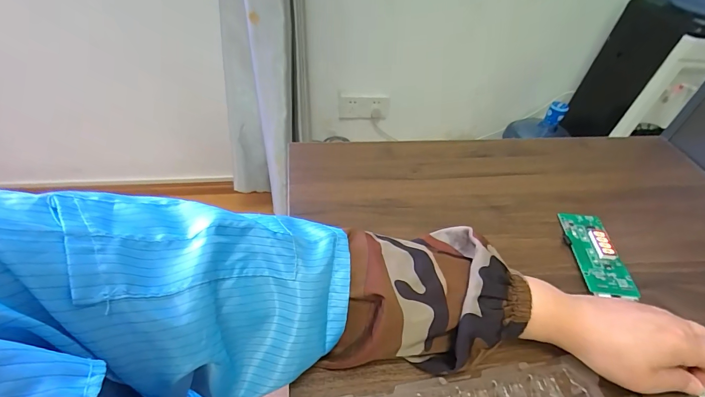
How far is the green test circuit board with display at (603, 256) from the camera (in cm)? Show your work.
Edges: (558, 213), (637, 299)
True span ~ 12.6 cm
Apparent span = sqrt((637 - 558)**2 + (299 - 213)**2) = 117 px
Focal length ~ 350 px
Depth = focal length * true span / apparent span = 350 * 12.6 / 117 = 37.7 cm
